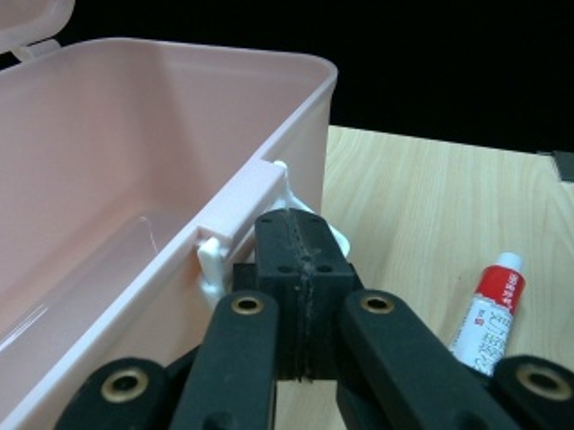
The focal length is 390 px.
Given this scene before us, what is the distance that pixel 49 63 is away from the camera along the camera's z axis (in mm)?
207

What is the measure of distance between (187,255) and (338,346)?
0.115 feet

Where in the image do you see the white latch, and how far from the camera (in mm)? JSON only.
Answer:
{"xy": [208, 260], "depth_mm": 80}

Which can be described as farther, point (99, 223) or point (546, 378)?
point (99, 223)

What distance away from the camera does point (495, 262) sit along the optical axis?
0.258 meters

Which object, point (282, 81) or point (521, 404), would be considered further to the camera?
point (282, 81)

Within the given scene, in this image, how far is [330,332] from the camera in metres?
0.079

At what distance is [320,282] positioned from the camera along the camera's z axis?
0.251 ft

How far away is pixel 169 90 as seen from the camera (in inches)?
9.02

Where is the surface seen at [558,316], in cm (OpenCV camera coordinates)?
(15.1, 5.7, 22.8)

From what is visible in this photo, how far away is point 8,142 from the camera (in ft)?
0.631

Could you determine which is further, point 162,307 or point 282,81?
point 282,81

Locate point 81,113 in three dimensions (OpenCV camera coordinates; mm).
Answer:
(-127, -62, 230)

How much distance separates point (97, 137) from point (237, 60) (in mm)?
111

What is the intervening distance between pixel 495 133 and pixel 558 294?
50.5 centimetres

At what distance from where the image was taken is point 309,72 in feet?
0.624

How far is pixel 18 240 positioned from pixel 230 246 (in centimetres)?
18.8

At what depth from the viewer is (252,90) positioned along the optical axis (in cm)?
20.9
